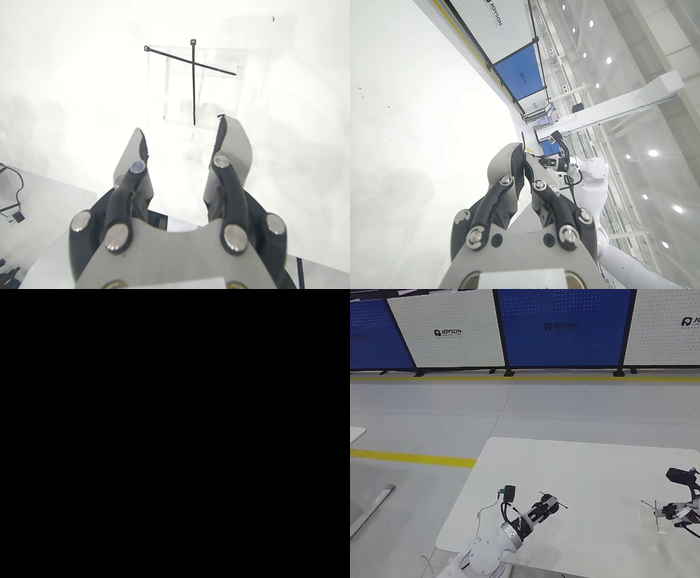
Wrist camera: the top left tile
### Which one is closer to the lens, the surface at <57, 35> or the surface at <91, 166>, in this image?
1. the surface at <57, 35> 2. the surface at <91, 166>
1

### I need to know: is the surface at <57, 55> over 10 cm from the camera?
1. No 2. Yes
2

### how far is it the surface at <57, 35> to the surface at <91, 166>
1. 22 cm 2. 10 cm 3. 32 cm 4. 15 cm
1

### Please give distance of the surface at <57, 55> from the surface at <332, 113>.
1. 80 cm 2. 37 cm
2

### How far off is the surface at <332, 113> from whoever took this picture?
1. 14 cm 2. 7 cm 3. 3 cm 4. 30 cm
1

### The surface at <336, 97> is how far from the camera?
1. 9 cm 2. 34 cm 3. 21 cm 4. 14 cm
4

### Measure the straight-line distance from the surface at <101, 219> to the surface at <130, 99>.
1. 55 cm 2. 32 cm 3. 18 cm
3

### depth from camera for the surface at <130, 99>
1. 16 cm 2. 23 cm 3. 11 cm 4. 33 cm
2

